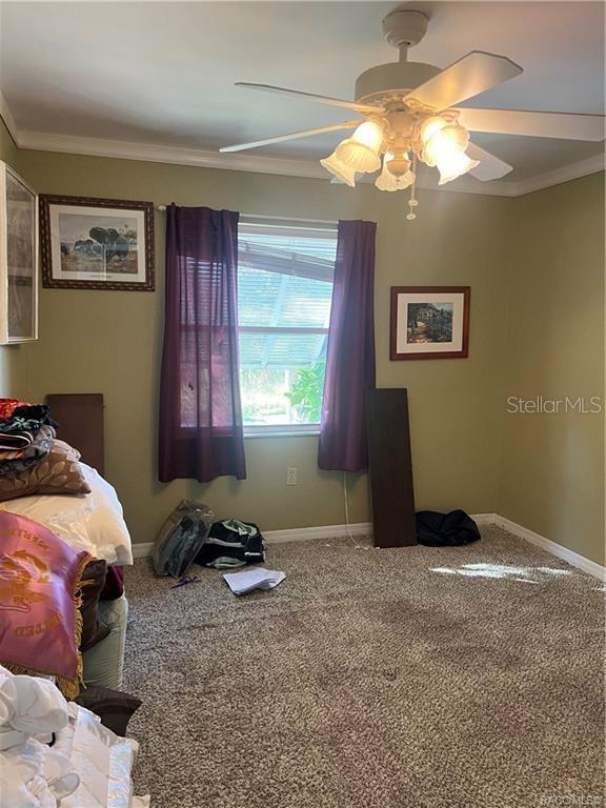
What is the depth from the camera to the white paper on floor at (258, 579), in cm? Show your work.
Edges: (227, 585), (285, 574)
Actual span across the line of sight ~ 32.6 cm
Span in pixels = sqrt((285 - 227)**2 + (585 - 574)**2) = 59 px
Focal length ~ 560 px
Depth = focal length * actual span / span in pixels = 560 * 32.6 / 59 = 309.4 cm
